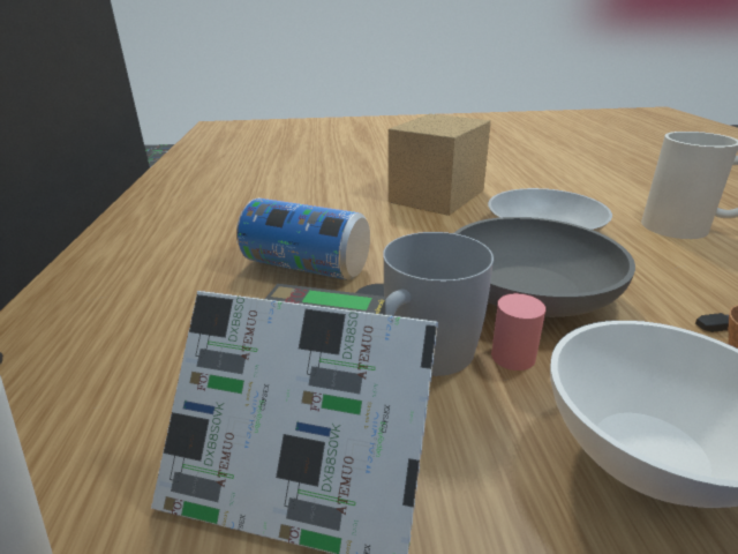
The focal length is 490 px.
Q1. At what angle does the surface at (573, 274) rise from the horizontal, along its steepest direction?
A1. ~26 deg

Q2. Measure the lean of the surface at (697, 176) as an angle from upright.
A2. ~0 deg

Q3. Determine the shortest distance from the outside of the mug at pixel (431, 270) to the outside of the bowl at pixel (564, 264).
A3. ~1.4 cm

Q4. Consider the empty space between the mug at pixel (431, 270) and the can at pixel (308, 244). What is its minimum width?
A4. ~7.8 cm

